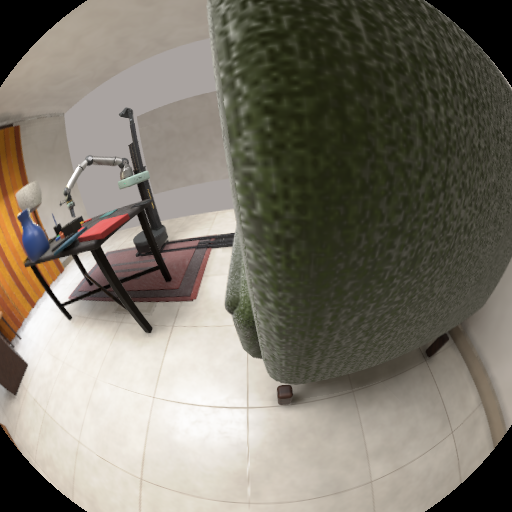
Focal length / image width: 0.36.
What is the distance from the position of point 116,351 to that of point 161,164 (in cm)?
585.9

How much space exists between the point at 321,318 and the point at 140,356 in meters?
1.182

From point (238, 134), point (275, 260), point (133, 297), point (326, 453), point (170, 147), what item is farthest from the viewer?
point (170, 147)

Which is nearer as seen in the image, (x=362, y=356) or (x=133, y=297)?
(x=362, y=356)

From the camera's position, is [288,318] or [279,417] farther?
[279,417]

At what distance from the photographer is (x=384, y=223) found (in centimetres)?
12.8

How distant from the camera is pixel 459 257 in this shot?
0.154 m

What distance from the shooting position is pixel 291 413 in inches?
23.53

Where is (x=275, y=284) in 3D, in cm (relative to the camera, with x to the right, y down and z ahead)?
(1.9, 2.8, 17.9)

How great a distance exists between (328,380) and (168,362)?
0.863 m

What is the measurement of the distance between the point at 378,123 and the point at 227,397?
0.999 m

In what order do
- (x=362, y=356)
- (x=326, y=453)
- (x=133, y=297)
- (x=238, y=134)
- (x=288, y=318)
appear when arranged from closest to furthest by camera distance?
(x=238, y=134) → (x=288, y=318) → (x=362, y=356) → (x=326, y=453) → (x=133, y=297)

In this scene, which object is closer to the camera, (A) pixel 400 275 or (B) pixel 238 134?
(B) pixel 238 134

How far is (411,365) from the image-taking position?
61.9cm

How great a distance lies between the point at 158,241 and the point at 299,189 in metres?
1.998

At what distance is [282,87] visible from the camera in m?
0.081

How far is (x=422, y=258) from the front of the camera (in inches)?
5.94

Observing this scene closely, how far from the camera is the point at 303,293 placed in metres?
0.175

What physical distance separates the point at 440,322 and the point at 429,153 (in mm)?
423

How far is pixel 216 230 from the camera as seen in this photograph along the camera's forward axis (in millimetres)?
2211

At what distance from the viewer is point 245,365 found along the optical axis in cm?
83.5

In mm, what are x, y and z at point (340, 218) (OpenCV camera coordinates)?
(63, -28, 127)

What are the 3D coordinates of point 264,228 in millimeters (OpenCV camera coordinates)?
(7, -23, 152)
